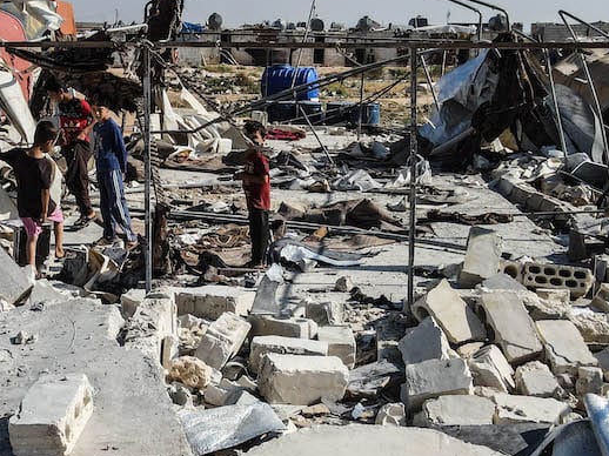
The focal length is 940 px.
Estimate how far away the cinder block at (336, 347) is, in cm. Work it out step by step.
Edges: (316, 337), (355, 337)
Actual span ≈ 29.0 cm
Span in pixels = 355 - 316 = 39 px
Distance = focal length * actual span / span in pixels = 940 * 29.0 / 39 = 699.0 cm
